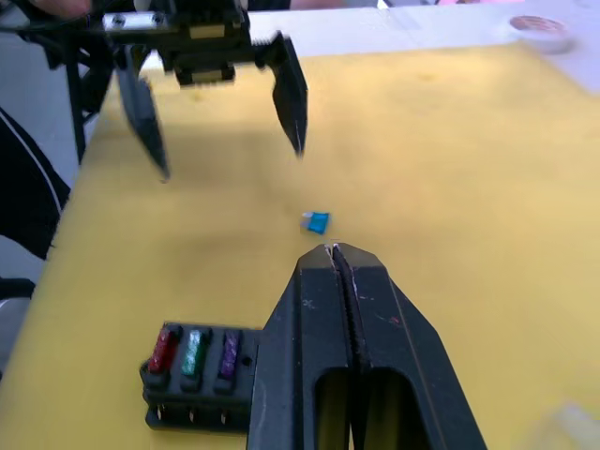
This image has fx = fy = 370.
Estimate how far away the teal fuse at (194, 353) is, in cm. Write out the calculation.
True span: about 2.0 cm
Endpoints: (189, 376), (199, 332)
Apparent span = sqrt((199 - 189)^2 + (376 - 332)^2) = 45 px
Depth = focal length * true span / apparent span = 370 * 2.0 / 45 = 16.4 cm
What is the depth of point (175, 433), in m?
0.168
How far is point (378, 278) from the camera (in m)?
0.072
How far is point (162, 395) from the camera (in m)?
0.157
